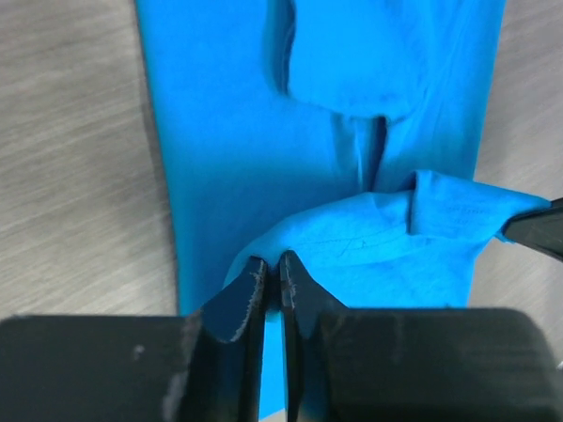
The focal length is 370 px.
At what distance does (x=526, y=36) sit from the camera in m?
0.276

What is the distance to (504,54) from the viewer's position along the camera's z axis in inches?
10.65

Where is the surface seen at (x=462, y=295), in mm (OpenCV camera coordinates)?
(142, 66, 287)

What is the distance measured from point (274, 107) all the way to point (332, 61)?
0.038m

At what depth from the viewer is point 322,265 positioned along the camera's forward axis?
0.196 meters

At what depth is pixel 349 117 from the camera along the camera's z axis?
0.205 m

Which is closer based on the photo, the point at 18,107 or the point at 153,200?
the point at 18,107

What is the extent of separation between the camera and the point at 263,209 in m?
0.198

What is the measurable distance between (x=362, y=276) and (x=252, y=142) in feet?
0.364

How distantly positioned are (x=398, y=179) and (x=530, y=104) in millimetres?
167

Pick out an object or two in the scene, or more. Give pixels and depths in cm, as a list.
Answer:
- blue t-shirt [255,152]: 18.8 cm

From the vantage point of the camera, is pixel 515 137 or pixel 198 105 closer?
pixel 198 105

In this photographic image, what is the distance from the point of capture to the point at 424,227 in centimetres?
21.5

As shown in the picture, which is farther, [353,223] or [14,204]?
[353,223]

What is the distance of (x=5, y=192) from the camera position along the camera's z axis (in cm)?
15.2

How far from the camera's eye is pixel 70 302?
17.7cm

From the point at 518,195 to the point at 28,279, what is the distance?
27.0 cm

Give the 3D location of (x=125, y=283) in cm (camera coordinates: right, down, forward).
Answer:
(-7.9, 3.7, 18.7)
